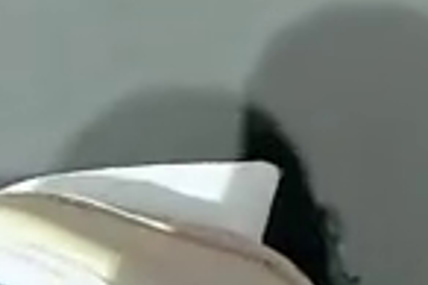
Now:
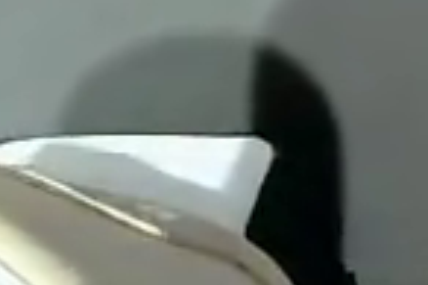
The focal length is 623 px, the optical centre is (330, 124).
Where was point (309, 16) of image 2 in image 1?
[295, 56]
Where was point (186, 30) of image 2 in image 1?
[183, 71]
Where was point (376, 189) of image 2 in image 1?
[366, 208]
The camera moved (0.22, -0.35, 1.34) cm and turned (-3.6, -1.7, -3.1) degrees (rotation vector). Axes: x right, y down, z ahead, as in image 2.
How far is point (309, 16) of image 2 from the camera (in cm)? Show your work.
Same point in image 1: (295, 56)
Lens distortion: small
Without the rotation = (295, 56) rotated by (3.6, 1.7, 3.1) degrees = (318, 15)
Shift in x = 318 - 309 = 9 px, too small to triangulate
Depth by eye ≈ 15.2 cm
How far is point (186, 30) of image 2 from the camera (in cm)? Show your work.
Same point in image 1: (183, 71)
Lens distortion: too large to triangulate
Depth by eye ≈ 15.1 cm
